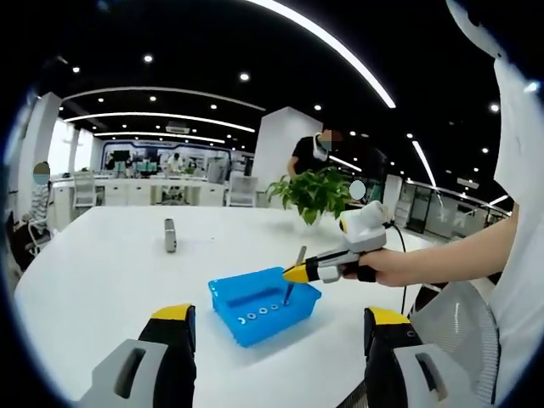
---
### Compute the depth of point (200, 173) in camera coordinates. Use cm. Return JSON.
{"result_cm": 475}

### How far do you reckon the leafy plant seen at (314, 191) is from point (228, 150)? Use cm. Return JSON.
{"result_cm": 499}

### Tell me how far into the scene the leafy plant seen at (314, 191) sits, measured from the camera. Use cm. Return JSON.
{"result_cm": 73}

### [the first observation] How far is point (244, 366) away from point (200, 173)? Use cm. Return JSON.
{"result_cm": 539}

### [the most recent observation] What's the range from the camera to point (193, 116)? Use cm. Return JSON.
{"result_cm": 379}

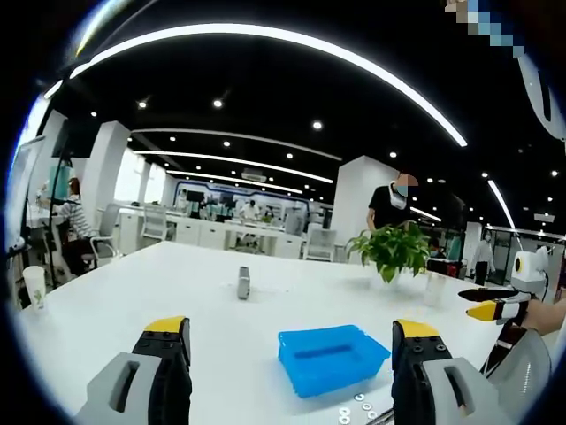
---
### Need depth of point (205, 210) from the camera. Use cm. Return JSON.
{"result_cm": 504}

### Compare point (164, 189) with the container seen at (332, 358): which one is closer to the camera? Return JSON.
{"result": "container seen at (332, 358)"}

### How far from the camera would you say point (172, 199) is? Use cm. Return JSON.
{"result_cm": 562}

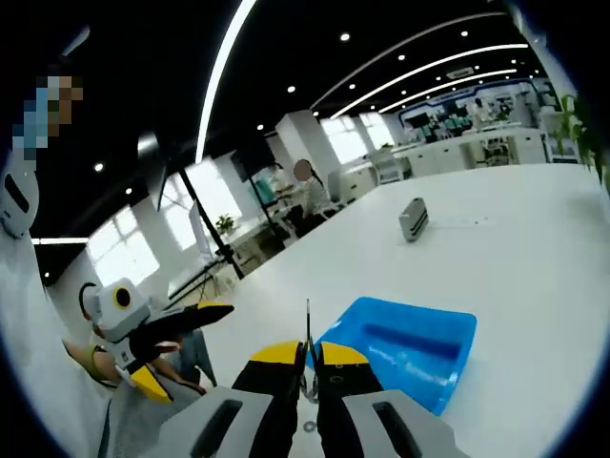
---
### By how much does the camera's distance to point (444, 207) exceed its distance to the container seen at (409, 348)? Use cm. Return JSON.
{"result_cm": 29}

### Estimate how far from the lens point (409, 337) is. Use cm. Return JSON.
{"result_cm": 22}

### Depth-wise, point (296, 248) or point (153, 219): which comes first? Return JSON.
{"result": "point (296, 248)"}

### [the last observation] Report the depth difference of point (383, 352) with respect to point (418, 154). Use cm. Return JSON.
{"result_cm": -193}

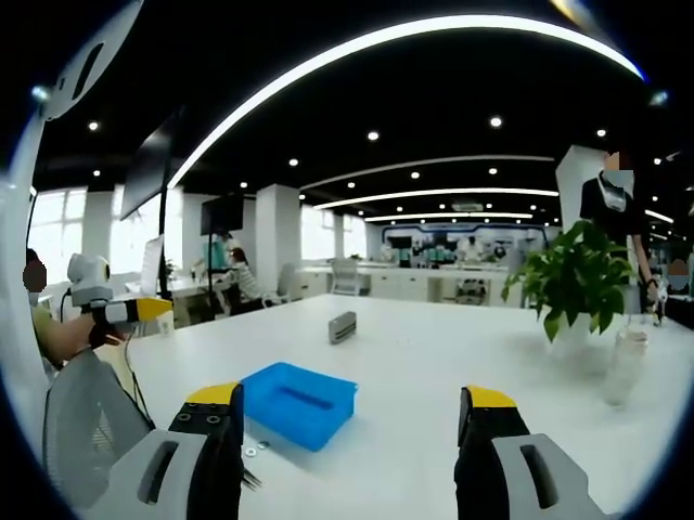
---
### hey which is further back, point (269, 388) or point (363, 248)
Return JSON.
{"result": "point (363, 248)"}

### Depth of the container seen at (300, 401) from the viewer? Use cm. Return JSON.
{"result_cm": 34}

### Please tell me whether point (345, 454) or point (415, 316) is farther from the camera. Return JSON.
{"result": "point (415, 316)"}

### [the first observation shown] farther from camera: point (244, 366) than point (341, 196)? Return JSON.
{"result": false}

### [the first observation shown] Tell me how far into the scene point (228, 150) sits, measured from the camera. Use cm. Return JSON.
{"result_cm": 494}

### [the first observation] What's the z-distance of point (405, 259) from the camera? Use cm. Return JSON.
{"result_cm": 22}

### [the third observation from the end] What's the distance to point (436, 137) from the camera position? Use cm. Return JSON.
{"result_cm": 199}

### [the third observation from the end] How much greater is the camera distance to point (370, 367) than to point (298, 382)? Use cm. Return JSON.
{"result_cm": 3}

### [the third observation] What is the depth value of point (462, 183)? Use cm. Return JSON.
{"result_cm": 58}

